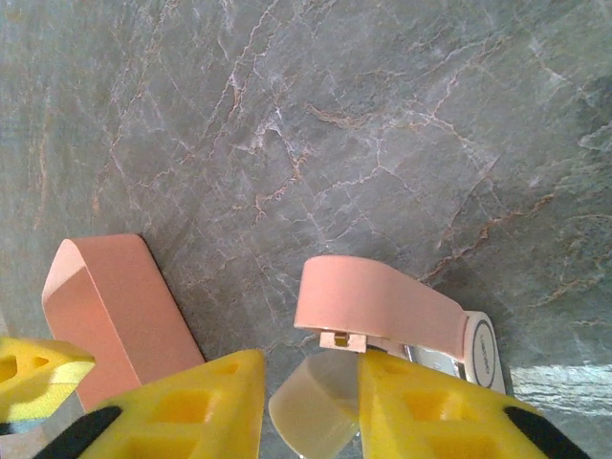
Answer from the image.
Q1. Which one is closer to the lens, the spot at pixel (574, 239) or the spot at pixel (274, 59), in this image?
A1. spot at pixel (574, 239)

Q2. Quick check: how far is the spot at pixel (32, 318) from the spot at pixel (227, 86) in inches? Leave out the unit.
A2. 21.1

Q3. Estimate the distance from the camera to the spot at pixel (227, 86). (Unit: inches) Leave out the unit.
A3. 7.0

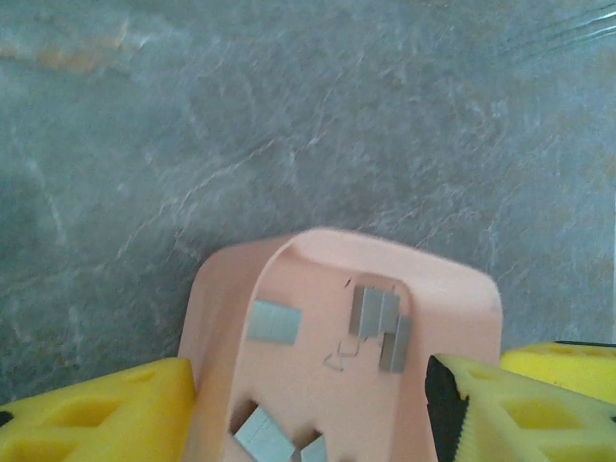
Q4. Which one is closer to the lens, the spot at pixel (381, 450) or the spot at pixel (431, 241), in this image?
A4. spot at pixel (381, 450)

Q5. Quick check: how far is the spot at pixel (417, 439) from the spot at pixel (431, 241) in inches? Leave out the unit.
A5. 3.9

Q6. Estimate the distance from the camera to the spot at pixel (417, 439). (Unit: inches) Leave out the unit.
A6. 7.3

